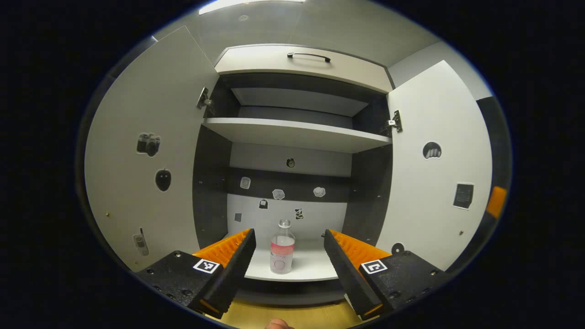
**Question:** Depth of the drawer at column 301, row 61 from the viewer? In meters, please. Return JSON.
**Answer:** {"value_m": 0.283}

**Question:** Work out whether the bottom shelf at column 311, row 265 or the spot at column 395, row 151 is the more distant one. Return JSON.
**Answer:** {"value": "bottom shelf at column 311, row 265"}

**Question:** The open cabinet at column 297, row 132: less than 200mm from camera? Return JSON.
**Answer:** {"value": false}

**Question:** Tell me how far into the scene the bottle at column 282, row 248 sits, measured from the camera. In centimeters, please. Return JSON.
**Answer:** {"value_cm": 28.2}

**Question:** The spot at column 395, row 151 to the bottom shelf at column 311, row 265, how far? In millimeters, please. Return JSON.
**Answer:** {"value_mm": 424}

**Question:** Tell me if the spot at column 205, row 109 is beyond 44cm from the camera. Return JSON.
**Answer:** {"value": false}

